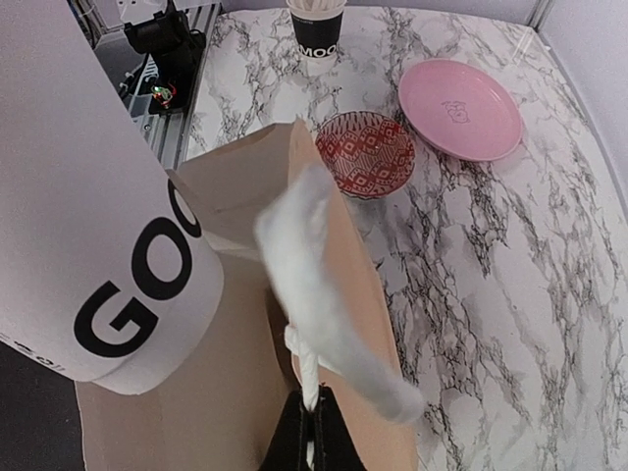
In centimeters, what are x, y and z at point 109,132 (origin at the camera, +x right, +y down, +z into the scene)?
(-3.9, -2.0, 5.8)

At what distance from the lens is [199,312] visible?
0.085 m

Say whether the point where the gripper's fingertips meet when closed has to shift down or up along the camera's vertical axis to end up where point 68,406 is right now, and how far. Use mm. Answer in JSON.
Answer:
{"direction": "down", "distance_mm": 178}

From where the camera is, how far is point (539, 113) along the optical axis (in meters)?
0.463

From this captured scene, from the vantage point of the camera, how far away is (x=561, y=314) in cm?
35.0

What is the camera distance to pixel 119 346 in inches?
2.71

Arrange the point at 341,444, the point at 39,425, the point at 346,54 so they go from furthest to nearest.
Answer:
the point at 346,54 > the point at 39,425 > the point at 341,444

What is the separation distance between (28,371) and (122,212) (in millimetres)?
502

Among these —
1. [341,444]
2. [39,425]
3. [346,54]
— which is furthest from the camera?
[346,54]

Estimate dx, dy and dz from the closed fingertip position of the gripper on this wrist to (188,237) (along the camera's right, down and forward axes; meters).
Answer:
(-0.030, -0.051, -0.013)

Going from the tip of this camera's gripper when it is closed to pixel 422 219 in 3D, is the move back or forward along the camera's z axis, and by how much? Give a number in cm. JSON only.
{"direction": "forward", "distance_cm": 31.0}

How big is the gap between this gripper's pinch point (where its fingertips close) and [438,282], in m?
0.321

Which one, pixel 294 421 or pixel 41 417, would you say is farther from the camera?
pixel 41 417

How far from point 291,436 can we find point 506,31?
31.51 inches

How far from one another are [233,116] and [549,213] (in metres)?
0.483

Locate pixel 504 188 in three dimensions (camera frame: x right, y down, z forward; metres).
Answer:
(0.278, -0.062, 0.415)

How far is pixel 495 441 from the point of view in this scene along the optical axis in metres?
0.304

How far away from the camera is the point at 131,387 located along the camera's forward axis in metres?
0.080

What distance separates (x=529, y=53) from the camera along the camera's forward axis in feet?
1.711

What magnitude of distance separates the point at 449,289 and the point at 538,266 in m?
0.140

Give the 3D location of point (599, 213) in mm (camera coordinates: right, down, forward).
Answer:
(465, -32, 396)

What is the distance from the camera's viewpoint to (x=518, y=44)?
530 millimetres

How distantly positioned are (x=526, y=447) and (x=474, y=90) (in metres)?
0.521

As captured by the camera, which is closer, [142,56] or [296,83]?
[296,83]

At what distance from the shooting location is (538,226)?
0.394m

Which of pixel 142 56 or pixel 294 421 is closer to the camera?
pixel 294 421

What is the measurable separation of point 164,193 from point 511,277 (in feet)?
1.388
